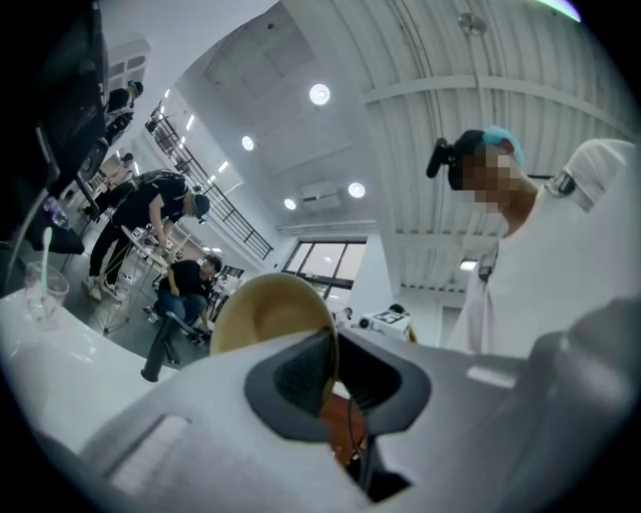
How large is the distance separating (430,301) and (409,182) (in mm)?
2938

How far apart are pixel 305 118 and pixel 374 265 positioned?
517.2cm

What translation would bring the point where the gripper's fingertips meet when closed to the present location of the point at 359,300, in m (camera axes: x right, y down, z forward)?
(0.840, 1.216, 3.965)

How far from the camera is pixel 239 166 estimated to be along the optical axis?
205.96 inches

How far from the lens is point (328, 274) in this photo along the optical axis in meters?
5.550

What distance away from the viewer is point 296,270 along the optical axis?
20.631ft

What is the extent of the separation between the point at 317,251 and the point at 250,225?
126.16 inches

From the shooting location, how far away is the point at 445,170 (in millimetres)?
1375

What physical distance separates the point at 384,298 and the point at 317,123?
5582mm

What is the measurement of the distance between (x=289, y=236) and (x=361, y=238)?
3.625 meters

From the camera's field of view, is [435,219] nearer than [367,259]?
Yes

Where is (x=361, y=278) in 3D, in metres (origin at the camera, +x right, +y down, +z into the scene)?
(0.981, 0.709, 4.486)

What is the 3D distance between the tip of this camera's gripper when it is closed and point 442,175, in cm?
213.6

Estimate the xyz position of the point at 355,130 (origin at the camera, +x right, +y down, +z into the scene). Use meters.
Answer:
(0.270, -1.272, 1.286)

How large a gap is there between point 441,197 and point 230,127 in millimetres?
7184

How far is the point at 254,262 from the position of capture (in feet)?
20.633

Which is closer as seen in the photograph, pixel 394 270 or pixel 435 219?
pixel 435 219

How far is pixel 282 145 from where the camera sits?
4785 millimetres

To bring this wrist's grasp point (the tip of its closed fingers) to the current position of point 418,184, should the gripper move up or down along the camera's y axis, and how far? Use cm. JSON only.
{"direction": "up", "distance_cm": 94.7}

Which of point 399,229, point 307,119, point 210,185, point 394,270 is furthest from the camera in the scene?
point 210,185

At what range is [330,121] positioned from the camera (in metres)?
3.740

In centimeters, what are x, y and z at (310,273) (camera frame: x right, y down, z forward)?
(-69.6, 73.1, 592.7)

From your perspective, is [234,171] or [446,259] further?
[234,171]

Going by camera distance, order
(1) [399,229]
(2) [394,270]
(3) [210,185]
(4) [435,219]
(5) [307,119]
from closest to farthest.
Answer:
(4) [435,219], (1) [399,229], (2) [394,270], (5) [307,119], (3) [210,185]

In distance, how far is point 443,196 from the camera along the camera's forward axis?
5.348ft

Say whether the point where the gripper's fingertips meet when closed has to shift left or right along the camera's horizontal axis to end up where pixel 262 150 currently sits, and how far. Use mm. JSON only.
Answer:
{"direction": "left", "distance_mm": 2621}

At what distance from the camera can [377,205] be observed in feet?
6.309
